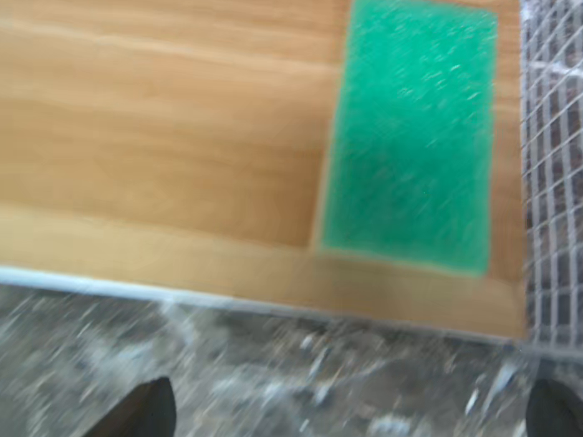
Width across the green sponge near (x=412, y=131), please. Tell me briefly.
Answer: 2.6 inches
How long is the green sponge near (x=412, y=131), as best you can tell? Tell me briefly.
Answer: Around 4.5 inches, longest side.
Please tell me the depth of the green sponge near (x=412, y=131) as seen from the camera. Tell me briefly.
Answer: I'd say 7.0 inches.
